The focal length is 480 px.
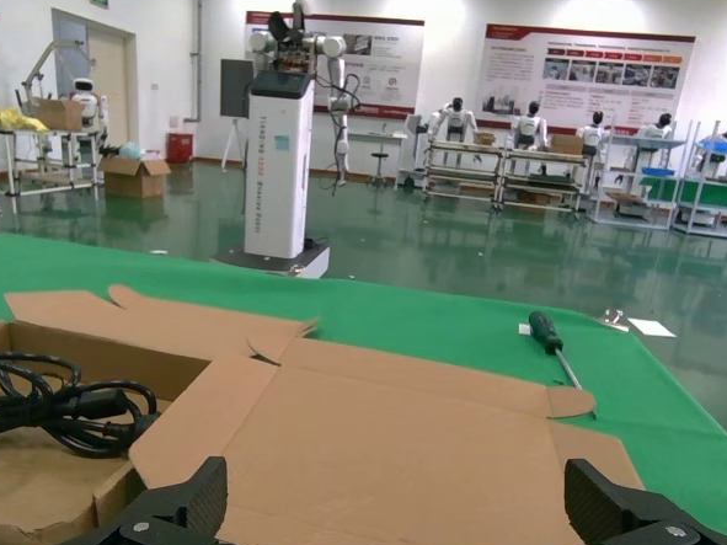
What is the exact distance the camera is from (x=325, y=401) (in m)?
0.382

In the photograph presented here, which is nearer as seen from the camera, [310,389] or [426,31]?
[310,389]

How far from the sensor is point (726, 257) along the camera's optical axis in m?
4.728

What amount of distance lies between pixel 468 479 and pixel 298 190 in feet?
7.518

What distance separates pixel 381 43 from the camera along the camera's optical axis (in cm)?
636.7

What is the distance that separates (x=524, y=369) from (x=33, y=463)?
49.7cm

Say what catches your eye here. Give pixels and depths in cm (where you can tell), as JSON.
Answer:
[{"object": "cord", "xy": [48, 409]}, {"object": "lid panel", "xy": [383, 438], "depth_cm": 34.9}]

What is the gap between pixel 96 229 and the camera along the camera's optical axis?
12.380ft

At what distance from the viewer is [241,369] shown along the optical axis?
40.1 cm

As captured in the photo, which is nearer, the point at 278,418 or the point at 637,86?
the point at 278,418

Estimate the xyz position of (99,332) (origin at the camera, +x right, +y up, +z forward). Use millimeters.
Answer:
(-259, -59, 466)

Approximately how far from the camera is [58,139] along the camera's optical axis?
475.0cm

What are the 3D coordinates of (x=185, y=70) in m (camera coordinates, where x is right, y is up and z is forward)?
(-2.562, 2.899, 6.838)

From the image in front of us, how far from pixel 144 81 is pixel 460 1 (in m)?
4.258

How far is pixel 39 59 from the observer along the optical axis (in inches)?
196.75

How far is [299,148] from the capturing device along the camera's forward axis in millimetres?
2442

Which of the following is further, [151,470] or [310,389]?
[310,389]

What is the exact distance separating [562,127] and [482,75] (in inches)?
49.16
